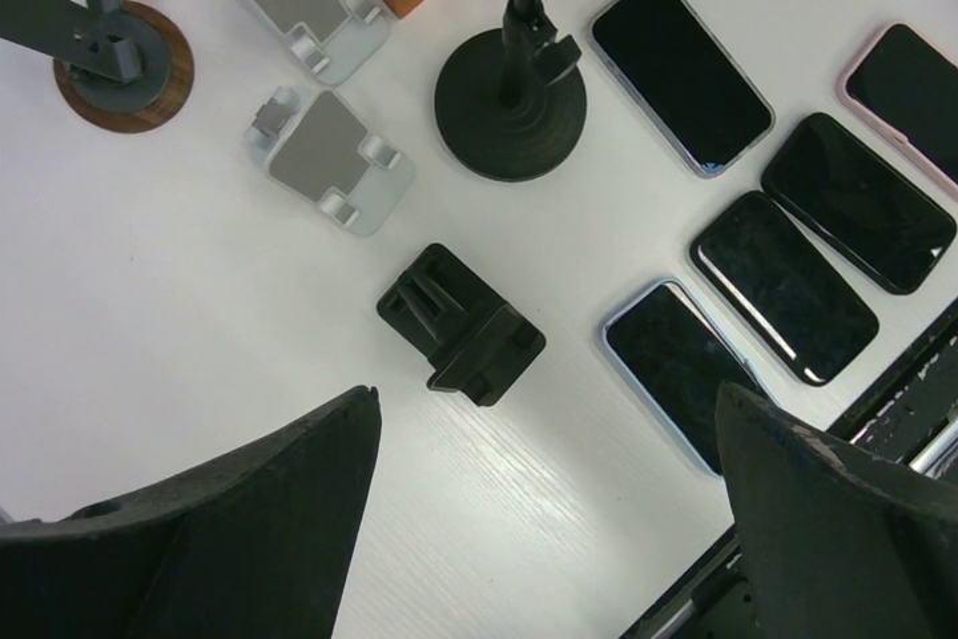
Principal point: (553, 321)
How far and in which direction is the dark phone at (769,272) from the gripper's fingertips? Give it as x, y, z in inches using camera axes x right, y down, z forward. (6.5, -2.2, 11.2)
